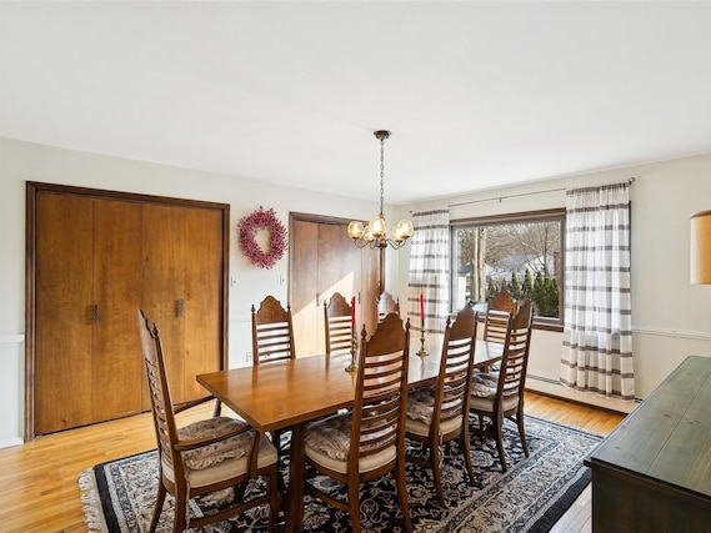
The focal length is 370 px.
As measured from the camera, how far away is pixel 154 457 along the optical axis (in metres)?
2.84

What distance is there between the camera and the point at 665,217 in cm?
328

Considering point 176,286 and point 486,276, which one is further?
point 486,276

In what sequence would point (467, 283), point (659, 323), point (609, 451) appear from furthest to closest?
point (467, 283), point (659, 323), point (609, 451)

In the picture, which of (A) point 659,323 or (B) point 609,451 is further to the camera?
(A) point 659,323

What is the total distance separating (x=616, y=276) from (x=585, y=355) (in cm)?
84

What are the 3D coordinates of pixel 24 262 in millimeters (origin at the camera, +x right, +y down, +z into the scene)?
(-2680, -32, 3138)

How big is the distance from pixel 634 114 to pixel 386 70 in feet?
5.71

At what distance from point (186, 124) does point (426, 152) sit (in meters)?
1.92

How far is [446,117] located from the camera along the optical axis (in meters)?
2.51

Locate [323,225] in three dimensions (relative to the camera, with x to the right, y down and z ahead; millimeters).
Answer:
(-423, -551, 4968)

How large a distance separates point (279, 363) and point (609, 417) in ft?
10.4

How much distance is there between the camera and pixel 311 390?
82.6 inches

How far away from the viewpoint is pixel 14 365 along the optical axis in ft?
10.2

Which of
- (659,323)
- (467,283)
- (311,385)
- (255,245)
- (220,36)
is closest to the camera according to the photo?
(220,36)

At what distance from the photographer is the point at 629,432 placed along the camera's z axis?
1.11 m

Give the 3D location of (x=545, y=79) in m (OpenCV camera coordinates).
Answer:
(1.04, -1.02, 1.98)

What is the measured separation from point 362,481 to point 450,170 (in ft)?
9.82

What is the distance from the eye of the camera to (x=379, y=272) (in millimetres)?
5642

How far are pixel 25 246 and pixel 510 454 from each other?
4.18m

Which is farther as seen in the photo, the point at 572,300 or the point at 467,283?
the point at 467,283

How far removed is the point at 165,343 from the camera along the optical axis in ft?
12.4

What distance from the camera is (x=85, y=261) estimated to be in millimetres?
3395
